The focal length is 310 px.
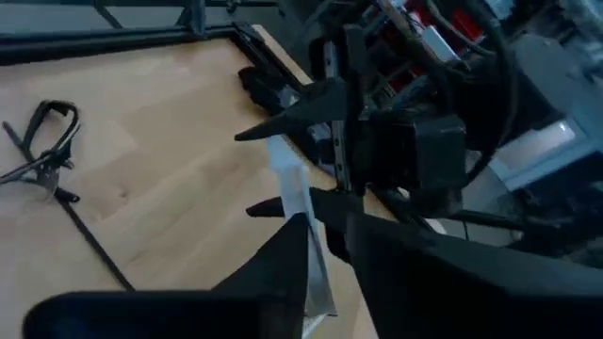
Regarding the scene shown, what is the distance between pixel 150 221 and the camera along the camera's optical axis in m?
0.296

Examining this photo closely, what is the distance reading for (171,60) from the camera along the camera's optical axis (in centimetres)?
45.5

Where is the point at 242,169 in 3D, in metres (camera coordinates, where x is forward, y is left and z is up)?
(0.427, 0.085, 0.003)

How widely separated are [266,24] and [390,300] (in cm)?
332.7

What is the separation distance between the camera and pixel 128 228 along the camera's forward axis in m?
0.278

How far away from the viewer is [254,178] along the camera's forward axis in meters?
0.435

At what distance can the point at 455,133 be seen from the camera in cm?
19.3

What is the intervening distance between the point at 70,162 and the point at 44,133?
54 mm

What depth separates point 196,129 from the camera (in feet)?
1.341

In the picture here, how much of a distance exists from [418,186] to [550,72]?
132 millimetres

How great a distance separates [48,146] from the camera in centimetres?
27.1

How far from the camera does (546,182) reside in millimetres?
4209

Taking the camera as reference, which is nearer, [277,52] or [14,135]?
[14,135]

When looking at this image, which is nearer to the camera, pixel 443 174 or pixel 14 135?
pixel 443 174

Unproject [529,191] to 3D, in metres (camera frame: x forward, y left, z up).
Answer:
(4.343, -3.241, -0.282)

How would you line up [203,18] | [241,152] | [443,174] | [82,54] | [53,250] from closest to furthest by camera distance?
[443,174]
[53,250]
[82,54]
[241,152]
[203,18]

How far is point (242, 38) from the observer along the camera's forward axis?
618 mm

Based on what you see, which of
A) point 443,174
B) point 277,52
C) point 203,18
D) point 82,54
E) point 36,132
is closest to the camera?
point 443,174

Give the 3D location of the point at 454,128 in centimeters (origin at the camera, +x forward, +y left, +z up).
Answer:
(19.3, -9.6, 2.8)

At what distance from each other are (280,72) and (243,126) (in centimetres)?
22.1

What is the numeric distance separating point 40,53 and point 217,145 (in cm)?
20.5

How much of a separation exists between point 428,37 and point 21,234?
2520 millimetres

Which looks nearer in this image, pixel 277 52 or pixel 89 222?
pixel 89 222
